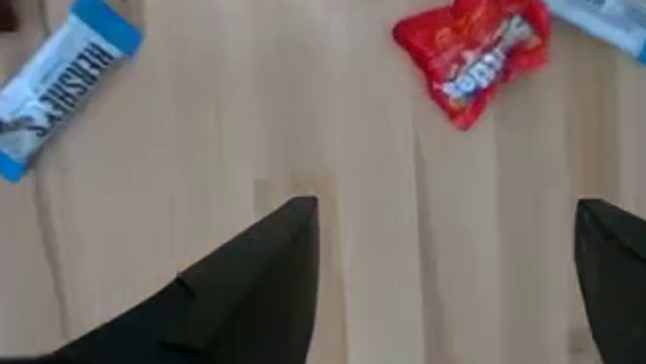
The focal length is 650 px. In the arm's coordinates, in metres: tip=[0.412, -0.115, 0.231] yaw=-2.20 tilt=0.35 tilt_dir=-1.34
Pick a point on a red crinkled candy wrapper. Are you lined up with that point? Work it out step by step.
Red crinkled candy wrapper: at (476, 40)
Where the gripper would land: (309, 111)
Error right in the picture ~ 0.082 m
Error up in the picture ~ 0.036 m
Picture right, in the arm's axes = (cos(yaw), sin(yaw)) = (cos(-2.20), sin(-2.20)) = (-0.589, -0.808)
Picture up, in the arm's axes = (-sin(yaw), cos(yaw)) = (0.808, -0.589)
Move = error right * picture right + error up * picture up = 0.082 * (-0.589, -0.808) + 0.036 * (0.808, -0.589) = (-0.019, -0.087) m
Goal = tip + move = (0.412, -0.115) + (-0.019, -0.087) = (0.393, -0.202) m
Distance to move = sqrt((-0.019)**2 + (-0.087)**2) = 0.089 m
Lined up (within 0.02 m)? 0.089 >= 0.02, so no
